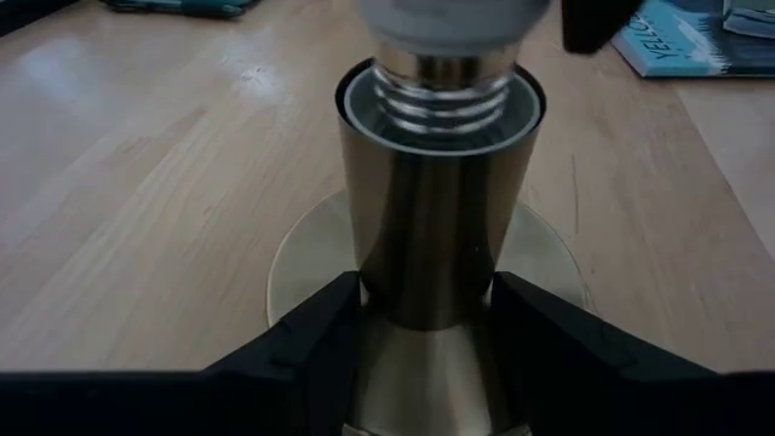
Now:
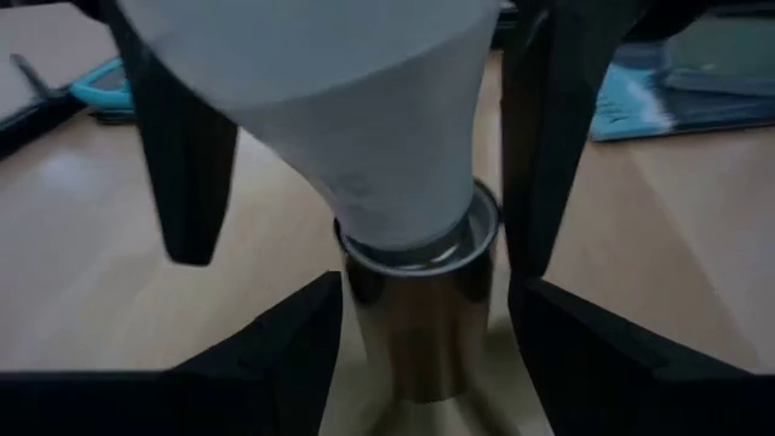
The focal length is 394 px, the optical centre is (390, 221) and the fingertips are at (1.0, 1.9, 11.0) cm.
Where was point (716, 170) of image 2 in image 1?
[764, 116]
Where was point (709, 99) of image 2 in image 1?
[768, 46]
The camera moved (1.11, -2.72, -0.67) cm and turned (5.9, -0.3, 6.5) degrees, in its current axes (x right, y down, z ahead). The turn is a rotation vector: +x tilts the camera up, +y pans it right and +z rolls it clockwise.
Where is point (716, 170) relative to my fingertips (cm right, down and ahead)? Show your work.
Same point in image 1: (764, 116)
Lens distortion: small
With the camera's turn undone = (764, 116) rotated by (-5.9, 0.3, -6.5) degrees = (746, 118)
Shift in y = 118 - 170 = -52 px
Pixels from centre = 118 - 221 = -103 px
Depth = (focal length * move down - pixels from centre * move ahead) / shift = (394 * (-2.72) - (-103) * (-0.67)) / (-52) = (-1071.68 - 69.01) / (-52) = -1140.69 / (-52) = 21.9 cm
Right of the camera ~ 18.4 cm
Down from the camera ~ -2.9 cm
From the fingertips = (right, down, depth) - fingertips = (18.4, -2.9, 21.9) - (1.0, 1.9, 11.0) = (17.4, -4.8, 10.9) cm
Would closing now pinch that exact spot? no
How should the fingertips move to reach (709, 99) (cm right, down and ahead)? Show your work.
Same point in image 1: (768, 46)
Lens distortion: small
With the camera's turn undone = (768, 46) rotated by (-5.9, 0.3, -6.5) degrees = (736, 52)
Shift in y = 52 - 99 = -47 px
Pixels from centre = 52 - 221 = -169 px
Depth = (focal length * move down - pixels from centre * move ahead) / shift = (394 * (-2.72) - (-169) * (-0.67)) / (-47) = (-1071.68 - 113.23) / (-47) = -1184.91 / (-47) = 25.2 cm
Right of the camera ~ 20.7 cm
Down from the camera ~ -7.8 cm
From the fingertips = (right, down, depth) - fingertips = (20.7, -7.8, 25.2) - (1.0, 1.9, 11.0) = (19.7, -9.7, 14.2) cm
Would closing now pinch that exact spot? no
